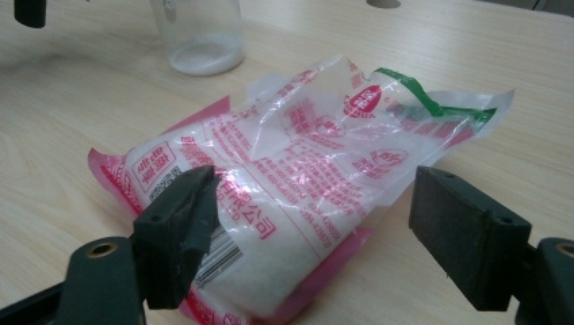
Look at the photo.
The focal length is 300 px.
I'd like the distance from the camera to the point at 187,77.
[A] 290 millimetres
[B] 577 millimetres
[A]
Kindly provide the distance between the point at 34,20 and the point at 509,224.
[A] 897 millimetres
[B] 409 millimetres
[B]
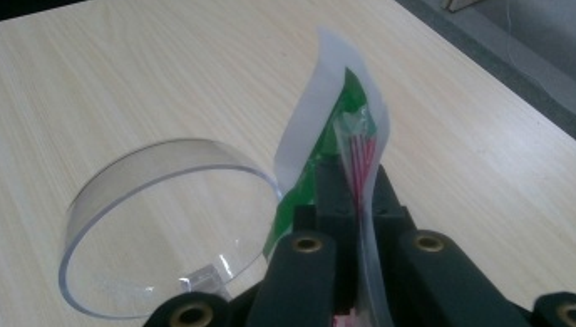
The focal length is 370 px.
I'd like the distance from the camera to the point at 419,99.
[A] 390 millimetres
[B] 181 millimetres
[A]
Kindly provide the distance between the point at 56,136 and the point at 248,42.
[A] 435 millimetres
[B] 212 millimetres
[B]
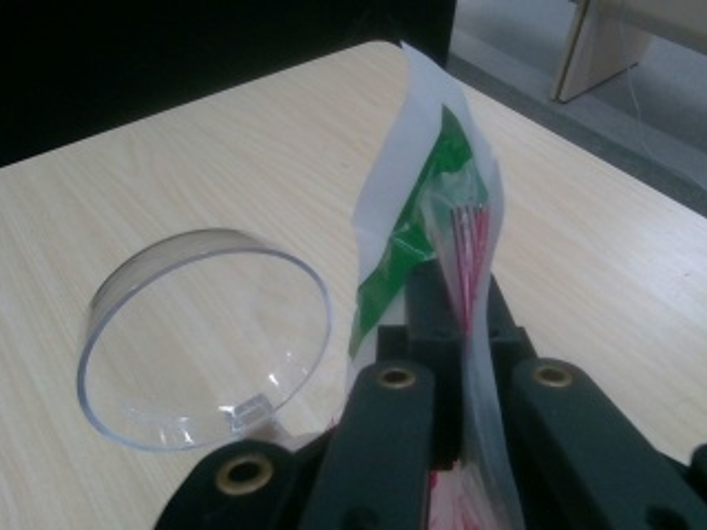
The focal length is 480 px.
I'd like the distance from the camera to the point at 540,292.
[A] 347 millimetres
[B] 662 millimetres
[A]
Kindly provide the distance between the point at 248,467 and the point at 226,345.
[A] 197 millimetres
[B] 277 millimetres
[B]
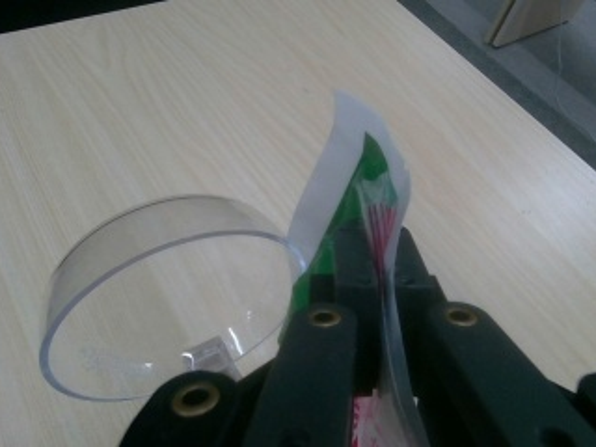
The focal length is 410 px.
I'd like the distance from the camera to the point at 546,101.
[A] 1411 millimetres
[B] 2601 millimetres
[A]
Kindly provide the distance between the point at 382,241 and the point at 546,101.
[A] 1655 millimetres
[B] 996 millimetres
[A]
